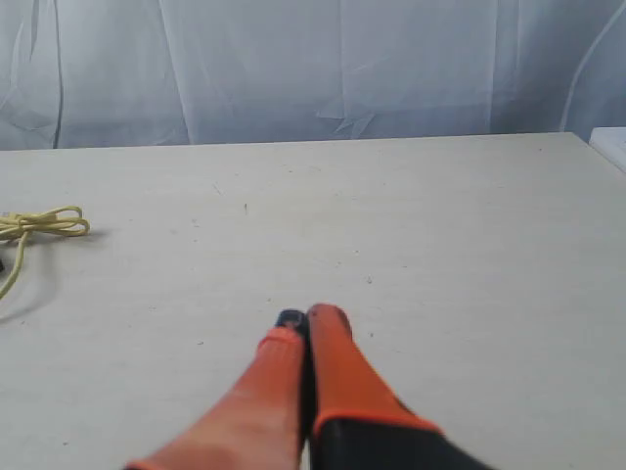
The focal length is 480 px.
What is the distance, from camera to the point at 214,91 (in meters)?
0.726

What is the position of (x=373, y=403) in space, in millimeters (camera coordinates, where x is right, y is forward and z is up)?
(10, 77, -30)

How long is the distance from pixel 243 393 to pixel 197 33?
0.684 metres

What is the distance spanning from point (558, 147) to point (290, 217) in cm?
37.4

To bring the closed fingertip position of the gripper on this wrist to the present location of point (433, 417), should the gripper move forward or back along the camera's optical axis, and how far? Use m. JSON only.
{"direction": "forward", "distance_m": 0.187}

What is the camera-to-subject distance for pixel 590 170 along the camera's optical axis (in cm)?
57.4

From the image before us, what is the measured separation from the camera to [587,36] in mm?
665

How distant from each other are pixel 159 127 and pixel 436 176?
0.440 metres

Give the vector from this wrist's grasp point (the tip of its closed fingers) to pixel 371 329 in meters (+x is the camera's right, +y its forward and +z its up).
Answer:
(0.047, 0.253, -0.057)

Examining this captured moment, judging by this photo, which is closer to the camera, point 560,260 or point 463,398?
point 463,398

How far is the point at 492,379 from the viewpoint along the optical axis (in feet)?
1.082

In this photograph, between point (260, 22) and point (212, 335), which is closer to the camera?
point (212, 335)

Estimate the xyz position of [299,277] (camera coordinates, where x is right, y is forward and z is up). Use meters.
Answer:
(-0.010, 0.428, -0.056)

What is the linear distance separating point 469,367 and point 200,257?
257 millimetres

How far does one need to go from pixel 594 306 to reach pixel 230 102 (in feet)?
1.801

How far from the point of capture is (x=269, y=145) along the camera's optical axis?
0.680m

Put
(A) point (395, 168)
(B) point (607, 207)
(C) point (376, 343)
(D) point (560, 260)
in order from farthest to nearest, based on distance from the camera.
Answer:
(A) point (395, 168) > (B) point (607, 207) > (D) point (560, 260) > (C) point (376, 343)

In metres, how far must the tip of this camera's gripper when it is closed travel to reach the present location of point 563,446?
0.248

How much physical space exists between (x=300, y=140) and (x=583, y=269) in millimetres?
454

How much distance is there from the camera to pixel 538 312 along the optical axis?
38.0 cm

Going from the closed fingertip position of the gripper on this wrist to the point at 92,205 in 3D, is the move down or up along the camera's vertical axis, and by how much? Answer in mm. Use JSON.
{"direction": "up", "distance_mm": 42}

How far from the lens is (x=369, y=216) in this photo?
1.672 feet

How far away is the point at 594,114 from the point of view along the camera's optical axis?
0.727m

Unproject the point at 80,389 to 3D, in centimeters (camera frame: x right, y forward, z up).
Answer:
(-15.9, 33.5, -12.0)

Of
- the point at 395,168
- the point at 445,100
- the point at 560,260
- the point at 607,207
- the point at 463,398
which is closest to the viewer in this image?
the point at 463,398

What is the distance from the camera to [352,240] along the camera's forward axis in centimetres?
47.5
